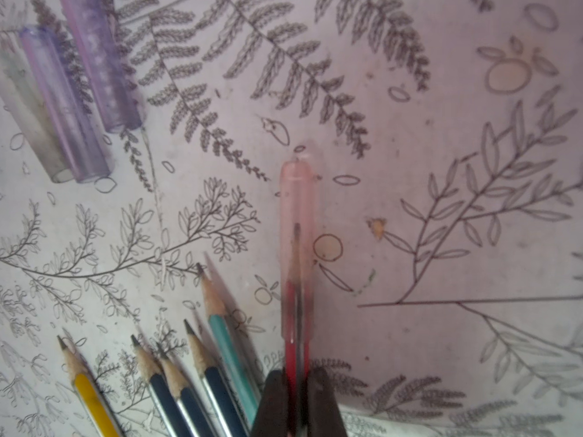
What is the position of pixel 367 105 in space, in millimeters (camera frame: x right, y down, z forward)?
(19, -26, 74)

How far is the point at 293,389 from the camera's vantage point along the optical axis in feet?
0.30

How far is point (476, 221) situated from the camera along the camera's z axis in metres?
0.07

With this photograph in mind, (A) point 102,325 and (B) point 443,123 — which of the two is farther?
(A) point 102,325

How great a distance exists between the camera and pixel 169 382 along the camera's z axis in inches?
4.50

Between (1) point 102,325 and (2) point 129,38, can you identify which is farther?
(1) point 102,325

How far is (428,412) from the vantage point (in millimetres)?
87

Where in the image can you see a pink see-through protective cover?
(296, 199)

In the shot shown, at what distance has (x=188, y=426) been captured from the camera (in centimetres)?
11.5

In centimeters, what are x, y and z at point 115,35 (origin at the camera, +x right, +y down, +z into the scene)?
(-5.5, -5.3, 9.4)

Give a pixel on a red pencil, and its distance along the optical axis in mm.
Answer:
(296, 326), 91 mm

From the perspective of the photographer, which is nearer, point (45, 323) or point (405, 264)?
point (405, 264)

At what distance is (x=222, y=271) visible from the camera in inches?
3.93

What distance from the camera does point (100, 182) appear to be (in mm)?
109

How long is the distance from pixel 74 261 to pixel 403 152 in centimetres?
13.2

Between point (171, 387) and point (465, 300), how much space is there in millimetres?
106

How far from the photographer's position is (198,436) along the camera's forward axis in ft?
0.38

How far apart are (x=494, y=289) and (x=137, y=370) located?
135 millimetres

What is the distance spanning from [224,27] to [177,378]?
11.4 cm
